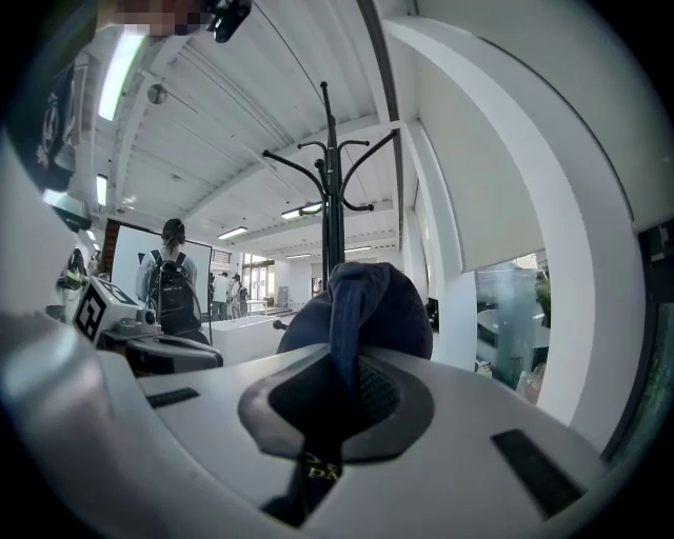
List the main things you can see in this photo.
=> Black stand with hooks, dark blue fabric item, people, backpack, ceiling lights, windows, black-and-white marker
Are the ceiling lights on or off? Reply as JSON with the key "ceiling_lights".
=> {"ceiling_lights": "on"}
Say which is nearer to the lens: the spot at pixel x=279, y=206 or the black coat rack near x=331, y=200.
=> That's the black coat rack near x=331, y=200.
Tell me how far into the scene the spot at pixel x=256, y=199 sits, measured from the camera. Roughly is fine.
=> 2.8 m, roughly.
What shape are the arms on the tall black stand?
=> They are curved, branching outward and upward from the central pole.
